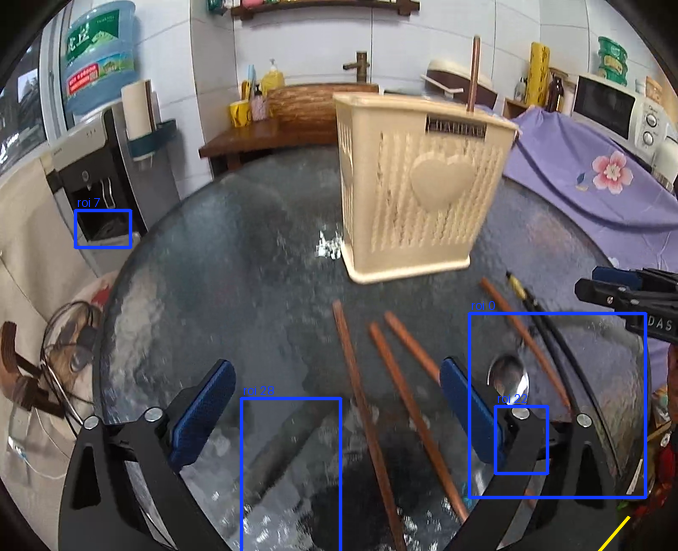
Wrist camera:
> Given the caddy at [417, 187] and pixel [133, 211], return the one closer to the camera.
the caddy at [417, 187]
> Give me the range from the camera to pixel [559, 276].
24.7 centimetres
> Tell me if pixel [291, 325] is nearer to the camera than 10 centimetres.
no
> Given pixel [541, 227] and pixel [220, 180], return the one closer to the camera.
pixel [541, 227]
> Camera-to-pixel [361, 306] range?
22.3 centimetres
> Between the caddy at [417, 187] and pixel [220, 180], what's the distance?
40.6 centimetres
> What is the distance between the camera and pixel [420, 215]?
19.5 centimetres
